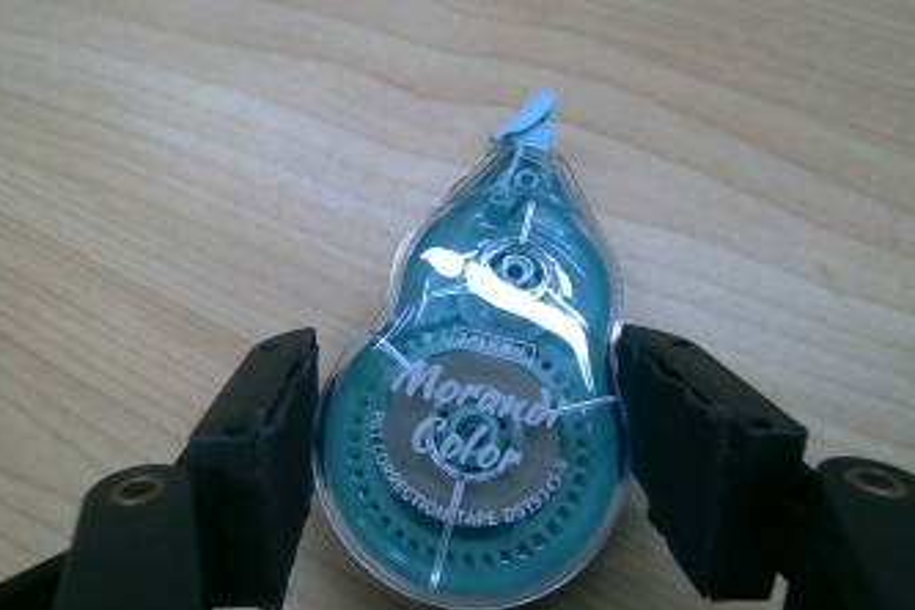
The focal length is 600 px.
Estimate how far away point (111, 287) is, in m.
0.126
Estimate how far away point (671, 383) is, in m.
0.078
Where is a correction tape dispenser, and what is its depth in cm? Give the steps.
Pixel: (471, 424)
Edge pixels: (344, 359), (611, 345)
Size in the image = √((611 − 344)² + (359 − 345)²) = 267 px
True size ≈ 3.8 cm
Distance = focal length × true size / size in the image = 600 × 3.8 / 267 = 8.5 cm
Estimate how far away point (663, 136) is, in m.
0.136
